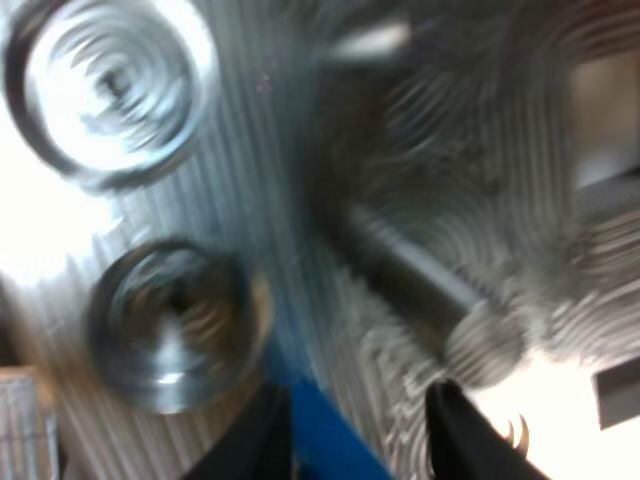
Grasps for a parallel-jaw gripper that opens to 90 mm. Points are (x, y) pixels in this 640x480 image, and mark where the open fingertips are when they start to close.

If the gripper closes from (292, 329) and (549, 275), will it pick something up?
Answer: Yes

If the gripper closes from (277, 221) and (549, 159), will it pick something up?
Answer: No

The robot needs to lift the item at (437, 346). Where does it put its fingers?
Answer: [[369, 354], [478, 230]]

